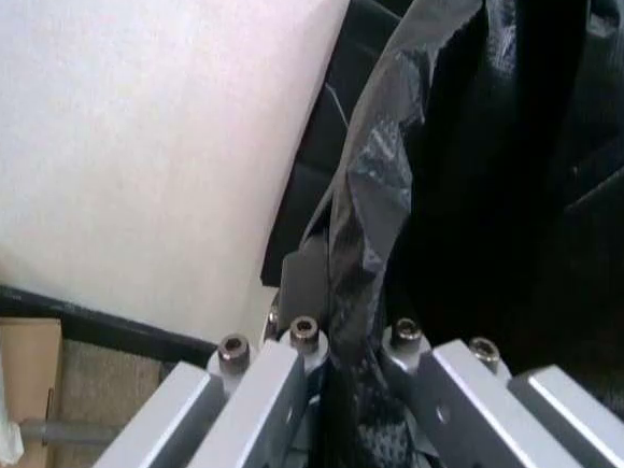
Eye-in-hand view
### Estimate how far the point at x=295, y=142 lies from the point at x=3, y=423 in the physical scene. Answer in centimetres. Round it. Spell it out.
Thirty-four centimetres.

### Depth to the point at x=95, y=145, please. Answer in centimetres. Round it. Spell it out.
Thirty-three centimetres.

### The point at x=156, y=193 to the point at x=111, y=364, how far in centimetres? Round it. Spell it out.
Twenty-two centimetres.

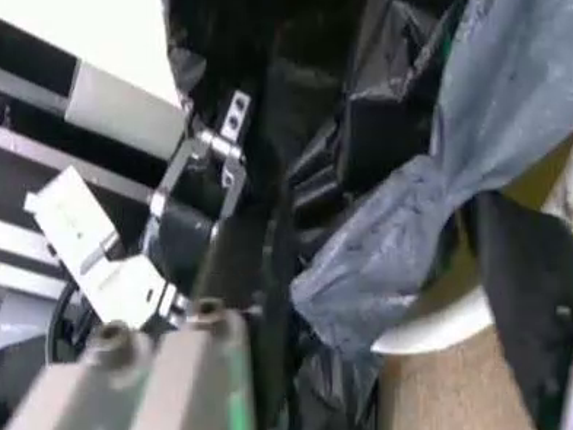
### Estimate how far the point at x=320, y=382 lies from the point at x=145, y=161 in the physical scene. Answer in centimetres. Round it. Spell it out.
Sixty-six centimetres.

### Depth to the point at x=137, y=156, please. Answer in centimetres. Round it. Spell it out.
One hundred sixteen centimetres.

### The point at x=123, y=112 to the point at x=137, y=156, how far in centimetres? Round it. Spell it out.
Fifteen centimetres.

